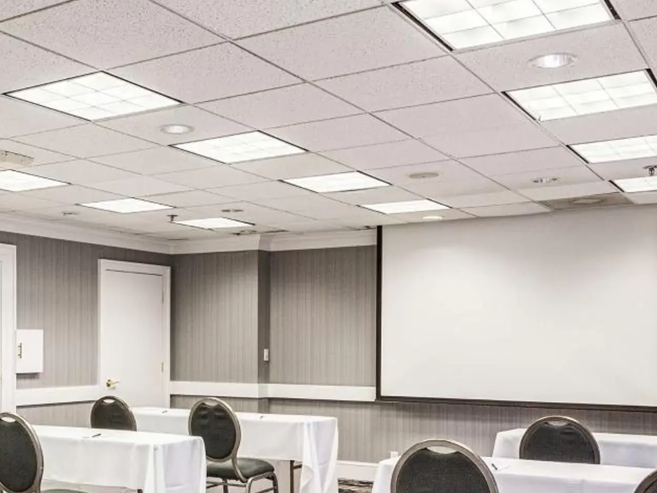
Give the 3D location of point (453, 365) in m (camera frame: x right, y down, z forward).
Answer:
(1.16, 1.14, 8.47)

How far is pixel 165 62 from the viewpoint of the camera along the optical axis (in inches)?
146

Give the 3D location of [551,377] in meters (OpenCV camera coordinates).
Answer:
(1.94, 1.18, 8.03)

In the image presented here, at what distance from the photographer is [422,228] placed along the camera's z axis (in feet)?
28.4

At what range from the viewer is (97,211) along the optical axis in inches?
299

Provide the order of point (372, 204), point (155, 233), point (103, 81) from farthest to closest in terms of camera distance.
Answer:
point (155, 233), point (372, 204), point (103, 81)

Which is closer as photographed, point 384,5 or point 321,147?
point 384,5

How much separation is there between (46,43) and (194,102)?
1001mm

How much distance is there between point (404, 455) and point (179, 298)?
6.42m

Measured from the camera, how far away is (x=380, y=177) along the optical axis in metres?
6.35

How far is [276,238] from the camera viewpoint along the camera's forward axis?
952cm

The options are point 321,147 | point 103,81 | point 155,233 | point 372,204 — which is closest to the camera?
point 103,81

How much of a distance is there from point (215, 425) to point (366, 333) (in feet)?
10.6

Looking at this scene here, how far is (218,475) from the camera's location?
19.5 ft

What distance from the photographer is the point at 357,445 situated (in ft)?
29.6

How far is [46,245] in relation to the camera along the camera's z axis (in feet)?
27.0

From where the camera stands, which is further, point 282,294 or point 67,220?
point 282,294

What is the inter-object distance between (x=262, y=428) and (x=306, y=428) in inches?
14.8

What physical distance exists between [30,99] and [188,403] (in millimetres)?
6052

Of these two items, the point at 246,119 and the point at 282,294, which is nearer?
the point at 246,119

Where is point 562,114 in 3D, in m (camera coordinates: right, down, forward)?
(1.17, -0.65, 4.81)

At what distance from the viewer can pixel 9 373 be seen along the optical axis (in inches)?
301

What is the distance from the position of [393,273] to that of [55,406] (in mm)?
3557
